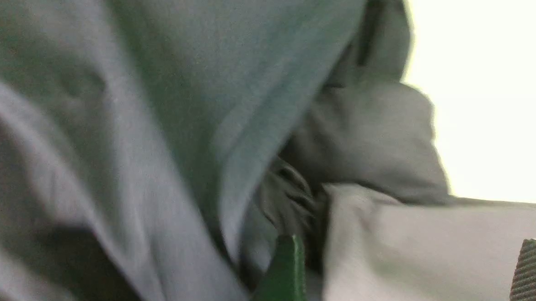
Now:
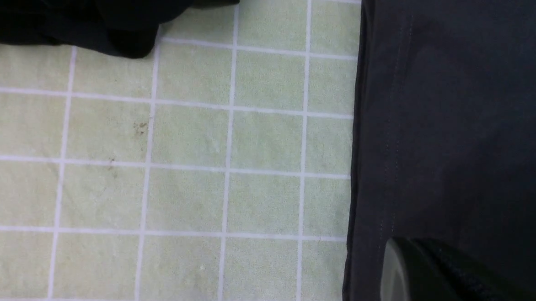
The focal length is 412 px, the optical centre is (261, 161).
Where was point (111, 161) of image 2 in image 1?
out of view
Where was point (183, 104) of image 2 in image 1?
out of view
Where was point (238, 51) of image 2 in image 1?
out of view
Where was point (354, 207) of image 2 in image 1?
out of view
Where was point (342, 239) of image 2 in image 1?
out of view
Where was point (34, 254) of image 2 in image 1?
out of view
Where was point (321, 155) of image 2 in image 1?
out of view
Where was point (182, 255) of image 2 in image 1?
out of view
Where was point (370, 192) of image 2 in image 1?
out of view
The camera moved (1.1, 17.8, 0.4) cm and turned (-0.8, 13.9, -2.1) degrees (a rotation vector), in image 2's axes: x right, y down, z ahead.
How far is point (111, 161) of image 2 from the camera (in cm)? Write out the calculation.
Same point in image 1: out of view, so can't triangulate
Estimated depth ≈ 24.5 cm
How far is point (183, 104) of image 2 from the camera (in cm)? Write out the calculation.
Same point in image 1: out of view, so can't triangulate
Estimated depth ≈ 25.4 cm
